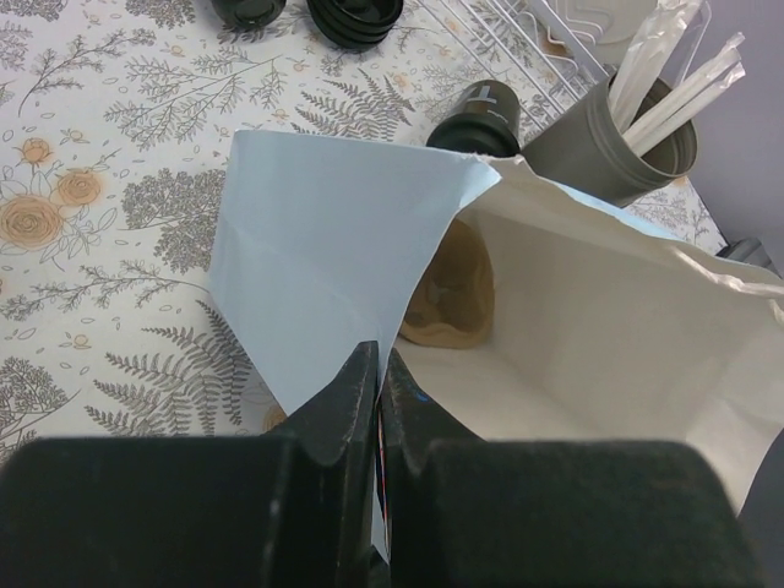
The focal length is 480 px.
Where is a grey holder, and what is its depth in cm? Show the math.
Location: (581, 152)
Endpoints: (559, 119), (674, 179)
Size in the image = √((674 - 559)² + (179 - 119)²) = 130 px
Actual size ≈ 11.0 cm
Depth = focal length × actual size / size in the image = 480 × 11.0 / 130 = 40.6 cm
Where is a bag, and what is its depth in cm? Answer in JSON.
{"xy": [630, 336], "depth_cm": 26.6}
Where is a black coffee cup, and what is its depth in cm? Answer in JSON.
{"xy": [483, 123], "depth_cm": 41.5}
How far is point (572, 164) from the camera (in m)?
0.42
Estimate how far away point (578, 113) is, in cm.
40.6
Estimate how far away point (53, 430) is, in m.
0.31
